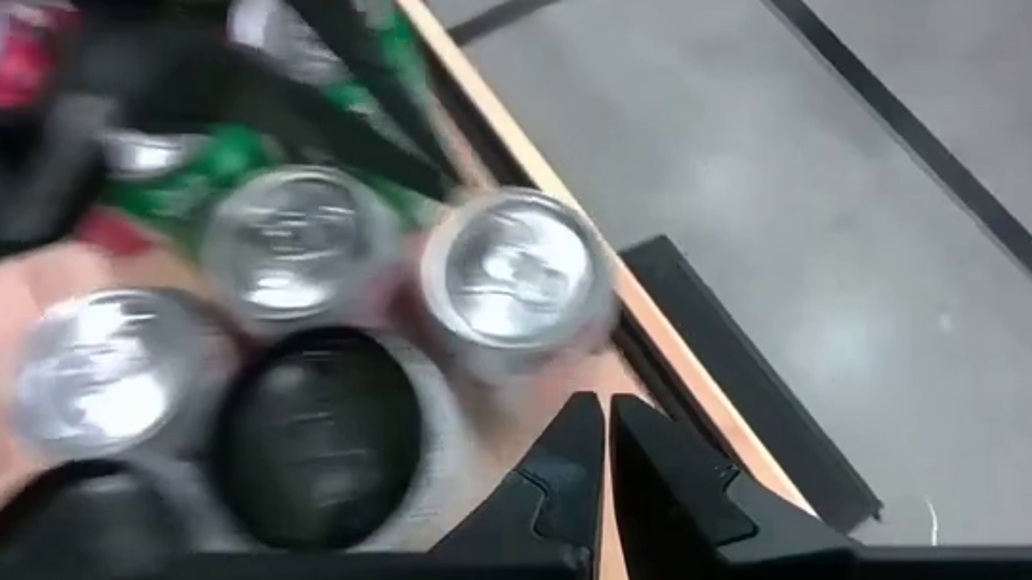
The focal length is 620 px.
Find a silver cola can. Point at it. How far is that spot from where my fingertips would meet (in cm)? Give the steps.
Where the fingertips would meet: at (618, 424), depth ~ 10.9 cm
Silver cola can: at (302, 258), depth ~ 19.5 cm
Forward = object depth - fingertip depth = 19.5 - 10.9 = 8.6 cm
Right of the fingertips ~ -9.1 cm
Down from the fingertips ~ -3.8 cm
Distance = sqrt(forward**2 + right**2 + down**2) = sqrt(8.6**2 + (-9.1)**2 + (-3.8)**2) = 13.1 cm
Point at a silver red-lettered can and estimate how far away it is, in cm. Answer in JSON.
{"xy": [10, 21], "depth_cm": 23.4}
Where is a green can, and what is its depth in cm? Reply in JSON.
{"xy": [174, 172], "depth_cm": 20.7}
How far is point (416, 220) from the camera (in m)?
0.218
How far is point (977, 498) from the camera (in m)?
1.227
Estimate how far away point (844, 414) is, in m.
1.295
